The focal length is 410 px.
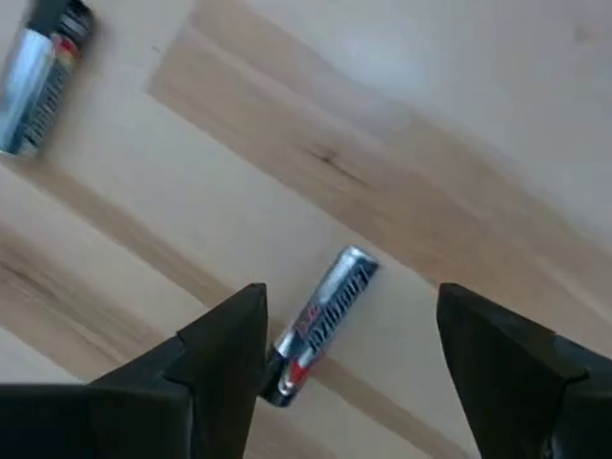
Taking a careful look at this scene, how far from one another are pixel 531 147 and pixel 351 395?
9.3 cm

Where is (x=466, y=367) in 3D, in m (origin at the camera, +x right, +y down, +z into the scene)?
(0.034, 0.030, 0.088)

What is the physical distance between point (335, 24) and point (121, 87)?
69 mm

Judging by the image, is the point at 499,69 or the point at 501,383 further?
the point at 499,69

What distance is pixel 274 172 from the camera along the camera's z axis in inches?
4.97

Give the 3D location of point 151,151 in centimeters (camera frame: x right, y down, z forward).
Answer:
(-4.8, -2.4, 12.9)

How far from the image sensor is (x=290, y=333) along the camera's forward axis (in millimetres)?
121

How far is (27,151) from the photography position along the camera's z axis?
0.125m

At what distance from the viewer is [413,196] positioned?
0.405 ft

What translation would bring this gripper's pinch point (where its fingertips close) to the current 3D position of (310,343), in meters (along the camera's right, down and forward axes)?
(-0.011, 0.014, 0.010)

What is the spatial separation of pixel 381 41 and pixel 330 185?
0.149 ft

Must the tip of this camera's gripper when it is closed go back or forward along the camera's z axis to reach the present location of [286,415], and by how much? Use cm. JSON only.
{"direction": "forward", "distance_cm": 1.9}

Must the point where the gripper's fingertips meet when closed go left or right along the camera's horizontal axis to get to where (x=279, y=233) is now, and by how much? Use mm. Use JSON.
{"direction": "left", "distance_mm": 20}

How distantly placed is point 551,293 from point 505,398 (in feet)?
0.204

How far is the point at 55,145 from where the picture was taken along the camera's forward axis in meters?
0.131

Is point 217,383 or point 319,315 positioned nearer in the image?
point 217,383

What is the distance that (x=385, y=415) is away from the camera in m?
0.126

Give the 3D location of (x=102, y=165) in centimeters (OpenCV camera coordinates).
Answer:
(-6.4, -2.0, 13.0)

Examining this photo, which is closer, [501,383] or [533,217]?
[501,383]

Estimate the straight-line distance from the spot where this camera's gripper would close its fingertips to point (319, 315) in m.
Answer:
0.014

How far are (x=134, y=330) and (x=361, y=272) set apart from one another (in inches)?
2.92

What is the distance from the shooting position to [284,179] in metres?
0.126

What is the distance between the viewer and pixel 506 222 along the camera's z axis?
0.399ft

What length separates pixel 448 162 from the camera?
0.122 metres

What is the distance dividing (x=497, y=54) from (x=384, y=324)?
0.087 metres
